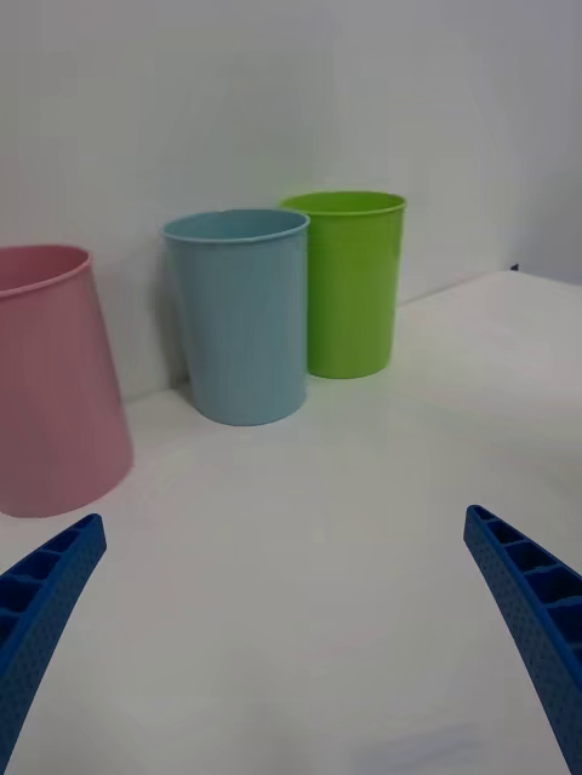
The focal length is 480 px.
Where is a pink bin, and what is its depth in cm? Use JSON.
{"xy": [55, 388], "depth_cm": 40.4}
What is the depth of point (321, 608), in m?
0.357
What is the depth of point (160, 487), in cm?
48.8
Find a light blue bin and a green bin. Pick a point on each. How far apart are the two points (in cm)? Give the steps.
Light blue bin: pixel (240, 316), depth ~ 49.8 cm
Green bin: pixel (351, 285), depth ~ 58.3 cm
Offset in the image plane ~ 13.6 cm
Depth offset = 58.3 - 49.8 = 8.5 cm
Total distance = sqrt(offset in the image plane**2 + depth offset**2) = sqrt(13.6**2 + 8.5**2) = 16.0 cm
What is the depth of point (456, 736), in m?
0.274
